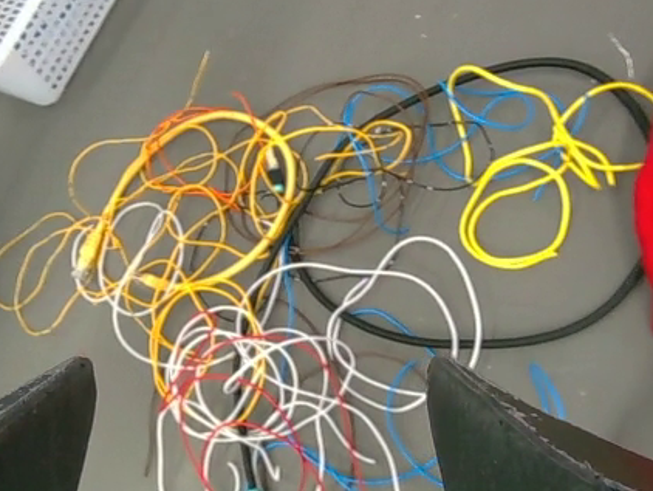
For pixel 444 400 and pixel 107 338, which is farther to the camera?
pixel 107 338

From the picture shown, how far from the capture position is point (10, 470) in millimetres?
93

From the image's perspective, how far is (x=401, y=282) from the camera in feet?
1.446

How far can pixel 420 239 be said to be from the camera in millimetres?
433

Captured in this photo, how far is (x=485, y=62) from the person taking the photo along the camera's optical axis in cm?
48.6

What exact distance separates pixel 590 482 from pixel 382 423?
1.126 ft

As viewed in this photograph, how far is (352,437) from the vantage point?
410 mm

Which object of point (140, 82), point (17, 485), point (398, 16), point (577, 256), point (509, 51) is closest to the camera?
point (17, 485)

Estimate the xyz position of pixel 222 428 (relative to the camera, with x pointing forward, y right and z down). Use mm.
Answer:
(417, -74, 129)

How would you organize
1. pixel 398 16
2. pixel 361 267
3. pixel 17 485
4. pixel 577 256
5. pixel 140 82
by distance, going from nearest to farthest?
pixel 17 485 → pixel 577 256 → pixel 361 267 → pixel 398 16 → pixel 140 82

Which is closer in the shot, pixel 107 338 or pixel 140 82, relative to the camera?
pixel 107 338

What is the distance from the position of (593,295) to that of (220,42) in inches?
15.12

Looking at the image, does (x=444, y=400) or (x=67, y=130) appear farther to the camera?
(x=67, y=130)

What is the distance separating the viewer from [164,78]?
570mm

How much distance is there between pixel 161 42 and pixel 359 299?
331 mm

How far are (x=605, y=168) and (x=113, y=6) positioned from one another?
0.491 m

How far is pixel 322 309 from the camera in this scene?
44.8 cm

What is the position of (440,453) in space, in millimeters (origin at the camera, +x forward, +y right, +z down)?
(139, 26, 48)

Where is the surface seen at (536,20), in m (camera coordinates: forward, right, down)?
(0.488, 0.159, -0.170)

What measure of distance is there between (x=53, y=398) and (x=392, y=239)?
35.6 centimetres

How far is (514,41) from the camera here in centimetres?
48.7

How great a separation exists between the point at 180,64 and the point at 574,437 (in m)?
0.544

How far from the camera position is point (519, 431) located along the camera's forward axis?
9.8cm
